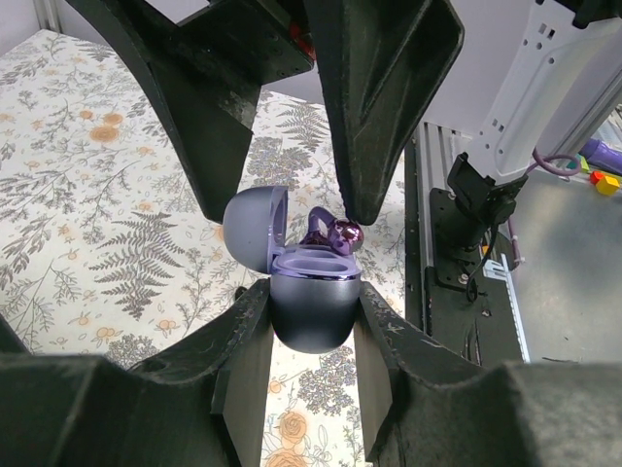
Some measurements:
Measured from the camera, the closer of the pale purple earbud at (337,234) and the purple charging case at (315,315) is the purple charging case.
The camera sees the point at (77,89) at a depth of 686 millimeters.
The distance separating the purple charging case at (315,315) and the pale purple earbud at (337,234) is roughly 36 millimeters.
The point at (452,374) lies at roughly 69 millimeters from the camera.
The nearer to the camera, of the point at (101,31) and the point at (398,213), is the point at (101,31).
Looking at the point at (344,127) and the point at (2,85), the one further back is the point at (2,85).
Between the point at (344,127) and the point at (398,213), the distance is 534 millimeters.
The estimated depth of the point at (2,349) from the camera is 366 millimeters.
